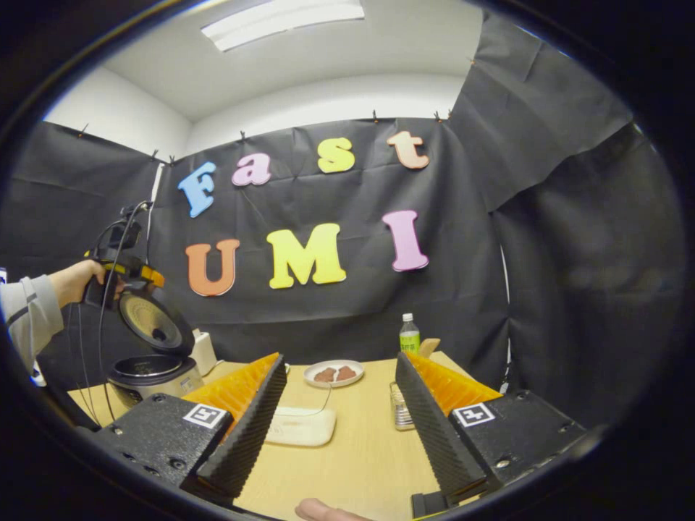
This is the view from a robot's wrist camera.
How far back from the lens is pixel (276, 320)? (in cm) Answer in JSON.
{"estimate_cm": 98.9}
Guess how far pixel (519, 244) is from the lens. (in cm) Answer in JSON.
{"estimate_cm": 80.0}
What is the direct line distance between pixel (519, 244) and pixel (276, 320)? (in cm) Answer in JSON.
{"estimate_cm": 115.5}
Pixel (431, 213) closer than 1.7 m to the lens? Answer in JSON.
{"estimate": true}
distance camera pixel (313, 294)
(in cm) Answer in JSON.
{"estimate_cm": 103.0}
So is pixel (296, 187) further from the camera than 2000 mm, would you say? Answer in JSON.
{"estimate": false}
